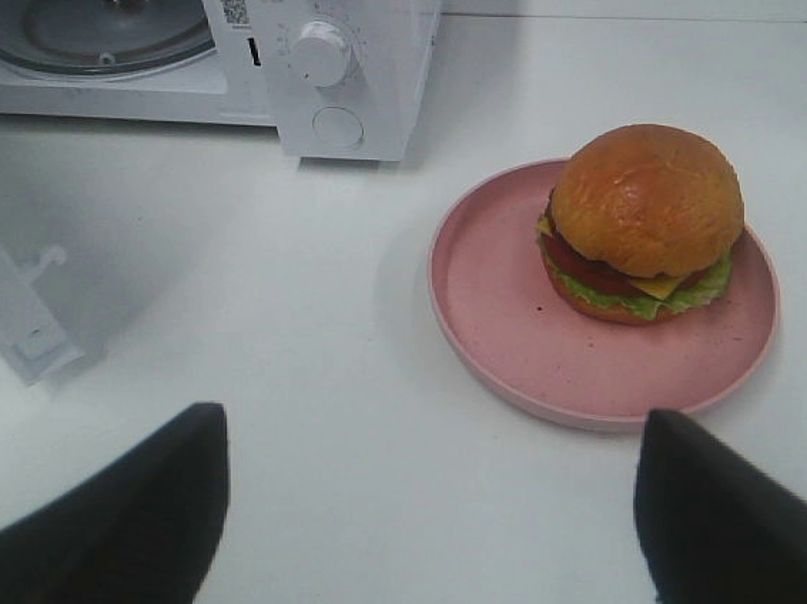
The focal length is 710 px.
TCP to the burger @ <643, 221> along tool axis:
25.9cm
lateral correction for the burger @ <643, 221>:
right
